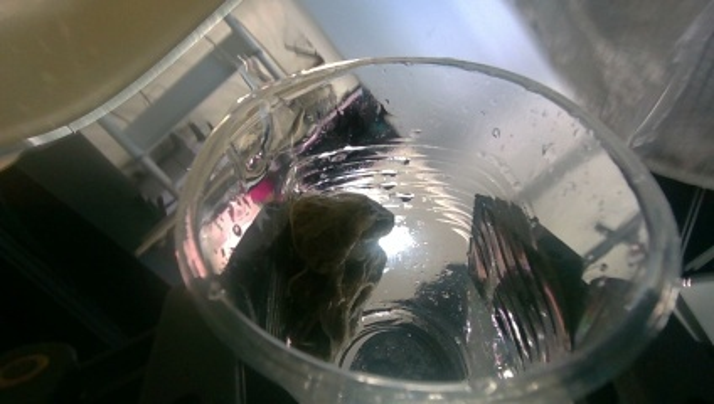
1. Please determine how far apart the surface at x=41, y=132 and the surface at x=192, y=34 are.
About 0.050m
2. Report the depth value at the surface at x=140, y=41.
About 0.109m
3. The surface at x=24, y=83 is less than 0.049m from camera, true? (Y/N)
N
